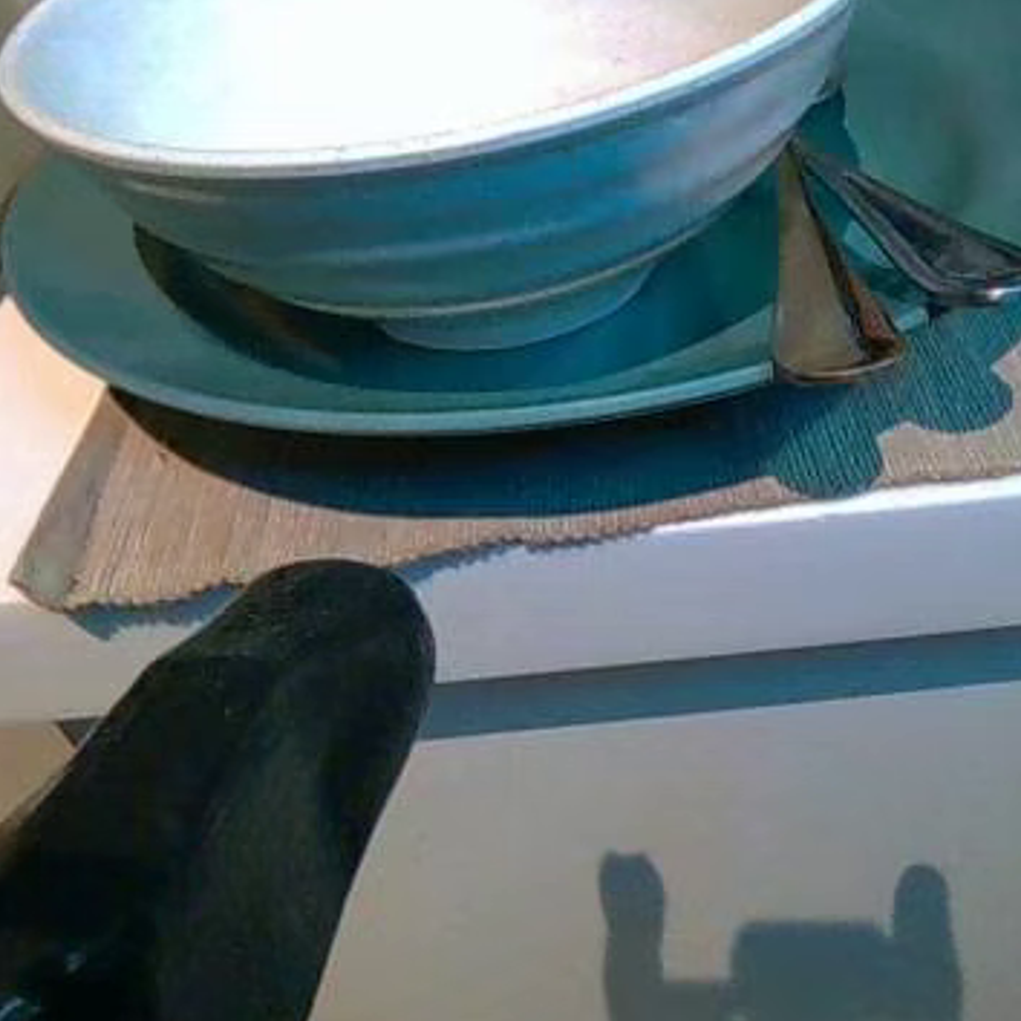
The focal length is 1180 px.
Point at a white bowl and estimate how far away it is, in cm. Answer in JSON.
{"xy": [436, 90], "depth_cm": 26.5}
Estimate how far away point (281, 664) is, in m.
0.078
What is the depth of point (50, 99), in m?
0.196
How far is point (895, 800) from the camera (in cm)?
29.1
